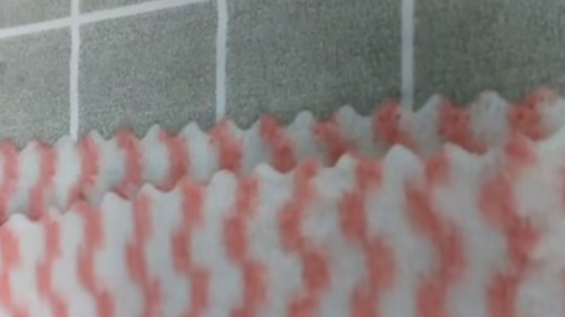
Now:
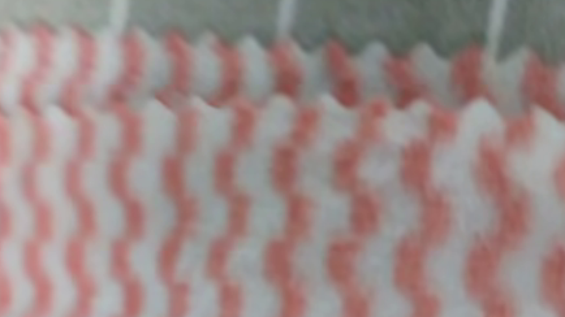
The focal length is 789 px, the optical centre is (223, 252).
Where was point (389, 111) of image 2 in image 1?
[320, 169]
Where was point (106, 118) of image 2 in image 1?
[69, 218]
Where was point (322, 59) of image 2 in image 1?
[257, 133]
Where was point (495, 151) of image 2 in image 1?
[420, 190]
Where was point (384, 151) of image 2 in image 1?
[322, 207]
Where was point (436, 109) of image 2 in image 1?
[362, 161]
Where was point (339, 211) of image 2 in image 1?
[290, 270]
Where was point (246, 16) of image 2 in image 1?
[186, 106]
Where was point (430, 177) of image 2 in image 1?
[367, 225]
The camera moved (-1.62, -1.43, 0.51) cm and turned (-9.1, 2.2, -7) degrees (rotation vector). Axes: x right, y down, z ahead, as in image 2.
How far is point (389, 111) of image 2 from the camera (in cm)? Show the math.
In image 1: (320, 169)
Lens distortion: small
Corrected for the turn = (320, 169) rotated by (9.1, -2.2, 7) degrees = (309, 51)
Parallax in x = 309 - 389 = -80 px
Pixels from centre = 309 - 223 = 86 px
Depth = (focal length * move right - pixels from centre * move ahead) / parallax = (789 * (-1.62) - 86 * 0.51) / (-80) = (-1278.18 - 43.86) / (-80) = -1322.04 / (-80) = 16.5 cm
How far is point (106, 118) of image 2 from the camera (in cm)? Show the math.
In image 1: (69, 218)
Lens distortion: small
Corrected for the turn = (69, 218) rotated by (9.1, -2.2, 7) degrees = (47, 69)
Parallax in x = 47 - 106 = -59 px
Pixels from centre = 47 - 223 = -176 px
Depth = (focal length * move right - pixels from centre * move ahead) / parallax = (789 * (-1.62) - (-176) * 0.51) / (-59) = (-1278.18 - (-89.76)) / (-59) = -1188.42 / (-59) = 20.1 cm
